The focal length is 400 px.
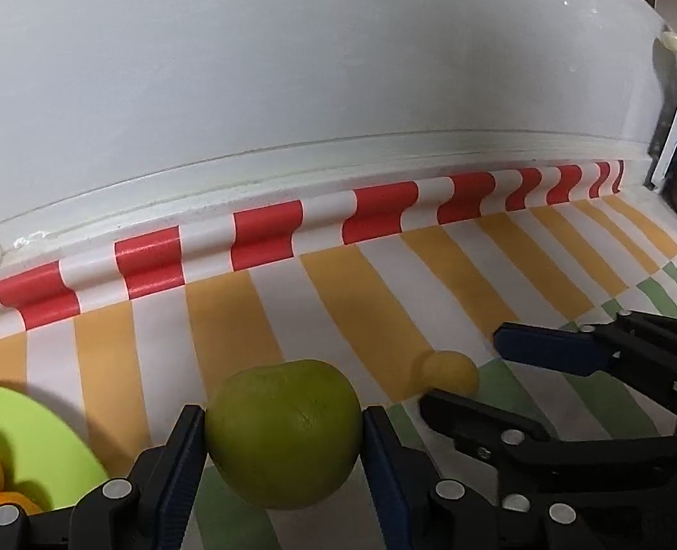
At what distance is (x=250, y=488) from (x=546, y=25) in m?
0.339

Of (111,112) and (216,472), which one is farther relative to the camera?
(111,112)

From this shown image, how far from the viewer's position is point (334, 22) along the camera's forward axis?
0.578ft

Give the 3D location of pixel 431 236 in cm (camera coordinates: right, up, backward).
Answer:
(6.3, 2.7, -26.2)

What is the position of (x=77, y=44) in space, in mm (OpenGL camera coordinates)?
(-109, 108, -125)

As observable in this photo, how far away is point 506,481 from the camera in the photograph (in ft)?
0.318

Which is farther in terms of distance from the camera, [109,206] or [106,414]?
[109,206]

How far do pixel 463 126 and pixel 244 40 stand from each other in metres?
0.165

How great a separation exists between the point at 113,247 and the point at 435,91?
21.2 centimetres

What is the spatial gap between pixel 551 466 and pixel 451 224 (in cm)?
20.4

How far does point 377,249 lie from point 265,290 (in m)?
0.077

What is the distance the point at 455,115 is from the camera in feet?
0.822

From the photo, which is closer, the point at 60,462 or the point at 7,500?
the point at 7,500

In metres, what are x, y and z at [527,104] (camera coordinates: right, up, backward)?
(0.155, 0.139, -0.271)

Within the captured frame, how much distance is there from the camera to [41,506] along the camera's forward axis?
98 millimetres

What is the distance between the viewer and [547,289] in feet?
0.771

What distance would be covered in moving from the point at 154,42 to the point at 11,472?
200mm

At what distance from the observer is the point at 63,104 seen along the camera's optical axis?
13.9 centimetres

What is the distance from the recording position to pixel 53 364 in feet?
0.524

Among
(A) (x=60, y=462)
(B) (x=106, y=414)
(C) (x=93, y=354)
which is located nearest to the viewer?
(A) (x=60, y=462)

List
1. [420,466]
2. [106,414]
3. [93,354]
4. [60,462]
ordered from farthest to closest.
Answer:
[93,354] > [106,414] > [60,462] > [420,466]

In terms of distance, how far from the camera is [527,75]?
25.3cm

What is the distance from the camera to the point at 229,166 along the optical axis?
204 millimetres
